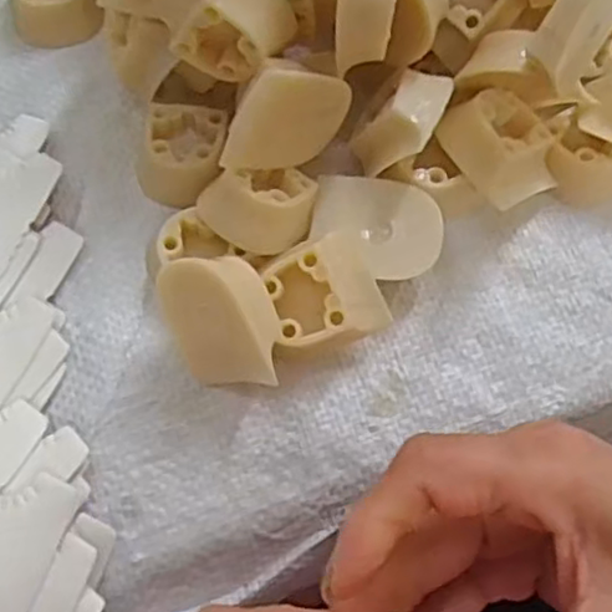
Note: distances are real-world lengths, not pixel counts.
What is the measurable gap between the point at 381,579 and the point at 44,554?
0.348ft

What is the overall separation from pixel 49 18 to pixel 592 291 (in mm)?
241

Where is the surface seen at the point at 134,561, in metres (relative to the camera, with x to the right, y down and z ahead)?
(-0.055, 0.082, 0.249)

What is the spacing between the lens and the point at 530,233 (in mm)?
296

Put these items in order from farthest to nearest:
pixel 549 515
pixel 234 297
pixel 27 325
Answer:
pixel 27 325 → pixel 234 297 → pixel 549 515

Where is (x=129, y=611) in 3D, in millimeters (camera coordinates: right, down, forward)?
(-57, 98, 250)

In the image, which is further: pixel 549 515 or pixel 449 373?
pixel 449 373

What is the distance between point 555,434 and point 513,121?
0.478 feet

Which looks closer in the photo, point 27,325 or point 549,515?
point 549,515

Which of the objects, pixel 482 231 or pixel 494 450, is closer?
pixel 494 450

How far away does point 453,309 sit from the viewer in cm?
28.4

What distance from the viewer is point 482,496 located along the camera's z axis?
7.27 inches

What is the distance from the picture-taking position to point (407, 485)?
187 millimetres

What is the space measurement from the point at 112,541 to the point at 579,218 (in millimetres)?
205

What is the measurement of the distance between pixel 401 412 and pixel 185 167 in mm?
118

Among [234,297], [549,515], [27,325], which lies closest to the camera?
[549,515]

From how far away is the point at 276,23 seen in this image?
0.254 meters

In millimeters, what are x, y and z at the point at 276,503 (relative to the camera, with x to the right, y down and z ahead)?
(-10, 65, 258)

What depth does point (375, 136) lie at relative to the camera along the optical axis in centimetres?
28.0

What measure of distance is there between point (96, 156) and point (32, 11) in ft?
0.227

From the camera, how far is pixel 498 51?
27.0 cm

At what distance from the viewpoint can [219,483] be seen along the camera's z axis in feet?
0.850

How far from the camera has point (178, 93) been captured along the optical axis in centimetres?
31.0
